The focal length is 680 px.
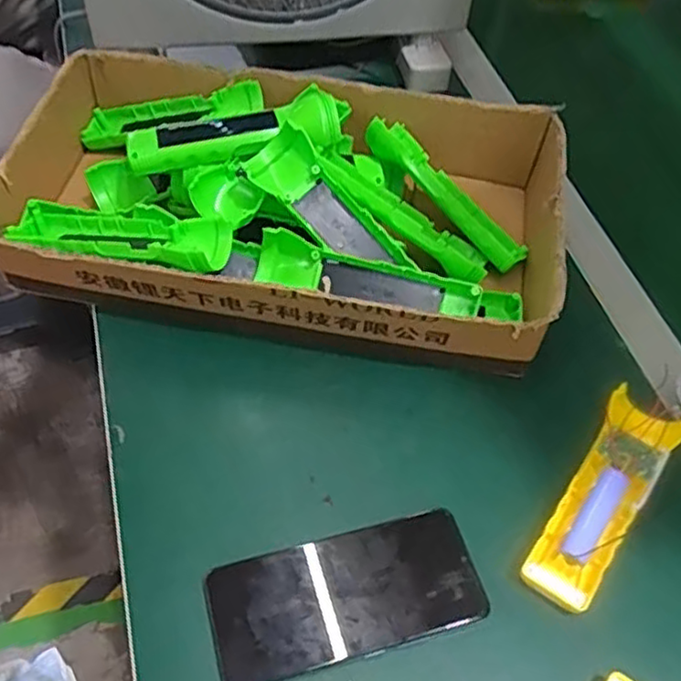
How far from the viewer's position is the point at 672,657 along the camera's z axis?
408 millimetres

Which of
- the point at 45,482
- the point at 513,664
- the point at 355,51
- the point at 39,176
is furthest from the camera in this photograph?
the point at 45,482

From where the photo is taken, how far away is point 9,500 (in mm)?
1162

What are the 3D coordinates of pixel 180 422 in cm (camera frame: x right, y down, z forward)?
(-11.4, 5.9, 48.1)

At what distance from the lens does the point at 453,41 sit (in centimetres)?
74.4

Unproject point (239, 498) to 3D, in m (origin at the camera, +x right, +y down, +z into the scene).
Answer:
(-0.068, 0.106, 0.449)

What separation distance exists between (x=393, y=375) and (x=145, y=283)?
194 millimetres

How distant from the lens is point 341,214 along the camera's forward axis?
52.6 cm

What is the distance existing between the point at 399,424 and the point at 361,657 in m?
0.165

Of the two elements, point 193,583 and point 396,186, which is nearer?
point 193,583

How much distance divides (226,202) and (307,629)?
32.1 cm

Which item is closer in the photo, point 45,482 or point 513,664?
point 513,664

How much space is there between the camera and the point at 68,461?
120.8 centimetres

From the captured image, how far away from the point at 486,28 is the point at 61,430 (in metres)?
1.295

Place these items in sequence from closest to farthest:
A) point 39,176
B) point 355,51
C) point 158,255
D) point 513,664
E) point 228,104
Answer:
point 513,664 < point 158,255 < point 39,176 < point 228,104 < point 355,51

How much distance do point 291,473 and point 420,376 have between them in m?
0.127

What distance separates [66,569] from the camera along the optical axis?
1108mm

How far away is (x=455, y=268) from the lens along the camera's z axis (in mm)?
524

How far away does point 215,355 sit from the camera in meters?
0.514

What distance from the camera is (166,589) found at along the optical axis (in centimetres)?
40.4

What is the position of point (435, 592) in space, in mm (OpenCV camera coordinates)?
(58, 153, 407)

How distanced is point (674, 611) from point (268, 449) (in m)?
0.282
